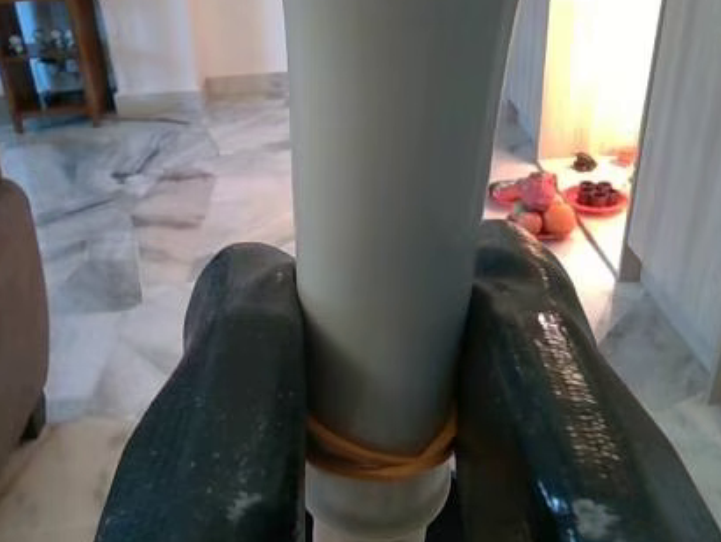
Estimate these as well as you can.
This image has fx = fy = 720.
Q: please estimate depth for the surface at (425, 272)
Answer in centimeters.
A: Approximately 7.4 cm.
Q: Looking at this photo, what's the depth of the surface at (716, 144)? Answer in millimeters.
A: Approximately 1128 mm.
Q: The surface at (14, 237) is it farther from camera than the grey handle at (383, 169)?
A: Yes.
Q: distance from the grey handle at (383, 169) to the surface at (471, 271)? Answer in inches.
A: Approximately 0.8 in.
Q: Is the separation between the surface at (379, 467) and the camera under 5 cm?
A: No.
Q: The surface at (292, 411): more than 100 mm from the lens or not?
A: No.
